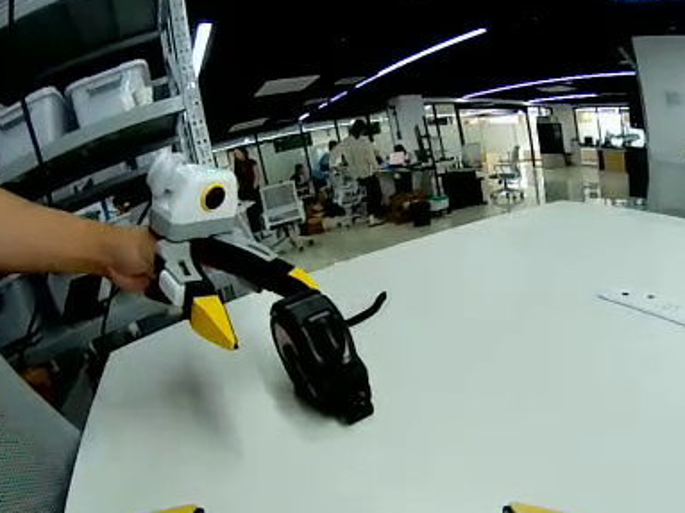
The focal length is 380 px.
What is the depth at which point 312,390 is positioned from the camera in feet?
0.883

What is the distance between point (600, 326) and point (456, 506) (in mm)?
245

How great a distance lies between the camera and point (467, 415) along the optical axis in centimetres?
23.3

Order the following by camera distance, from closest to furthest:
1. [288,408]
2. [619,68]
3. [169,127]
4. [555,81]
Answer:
1. [288,408]
2. [169,127]
3. [619,68]
4. [555,81]

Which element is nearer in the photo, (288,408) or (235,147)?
(288,408)

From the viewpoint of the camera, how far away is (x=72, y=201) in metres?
1.805

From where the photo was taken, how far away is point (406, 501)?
174mm

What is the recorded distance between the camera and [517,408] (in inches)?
8.92

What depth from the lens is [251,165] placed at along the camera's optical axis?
17.905ft

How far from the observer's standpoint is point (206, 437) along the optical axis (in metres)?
0.271

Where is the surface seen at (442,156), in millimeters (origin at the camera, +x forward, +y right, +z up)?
(5553, 1495, 1577)

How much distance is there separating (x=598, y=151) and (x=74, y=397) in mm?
6413

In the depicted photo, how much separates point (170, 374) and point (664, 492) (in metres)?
0.478

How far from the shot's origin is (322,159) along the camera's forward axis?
5.669m

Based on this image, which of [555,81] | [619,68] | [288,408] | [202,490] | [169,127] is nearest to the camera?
[202,490]

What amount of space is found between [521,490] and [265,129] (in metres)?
6.063

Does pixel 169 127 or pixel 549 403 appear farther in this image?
pixel 169 127

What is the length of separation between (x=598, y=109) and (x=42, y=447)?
6.773m

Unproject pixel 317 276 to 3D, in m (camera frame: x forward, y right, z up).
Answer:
(0.655, -0.043, -0.034)

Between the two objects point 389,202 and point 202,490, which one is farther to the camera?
point 389,202

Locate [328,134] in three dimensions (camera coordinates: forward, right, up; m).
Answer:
(5.855, -0.234, 1.957)

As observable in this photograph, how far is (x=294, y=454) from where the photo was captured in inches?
9.16

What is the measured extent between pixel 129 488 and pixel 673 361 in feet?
1.490
